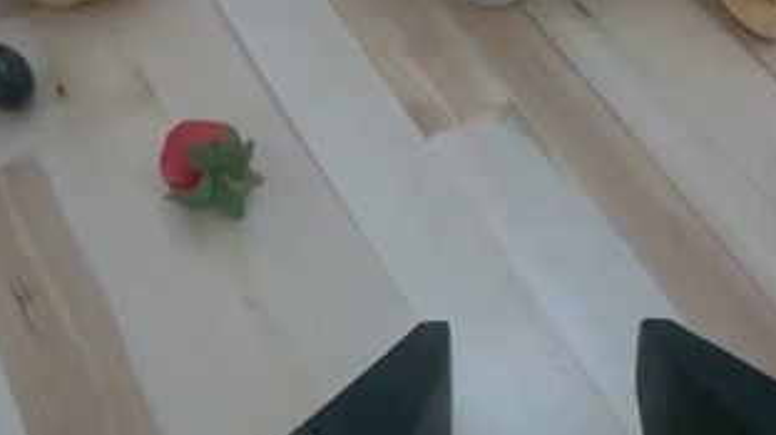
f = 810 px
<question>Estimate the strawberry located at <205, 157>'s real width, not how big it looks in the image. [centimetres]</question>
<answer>3.8 cm</answer>
